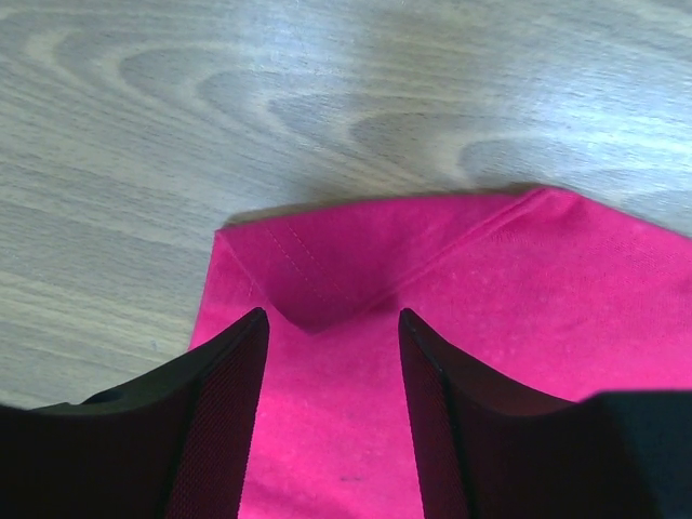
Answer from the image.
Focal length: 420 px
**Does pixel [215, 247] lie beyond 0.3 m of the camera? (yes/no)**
no

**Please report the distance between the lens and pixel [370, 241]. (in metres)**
about 0.150 m

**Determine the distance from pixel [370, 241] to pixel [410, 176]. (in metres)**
about 0.026 m

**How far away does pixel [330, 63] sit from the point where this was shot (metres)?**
about 0.129 m

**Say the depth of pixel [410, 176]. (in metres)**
about 0.141 m

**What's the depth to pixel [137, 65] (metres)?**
about 0.134 m

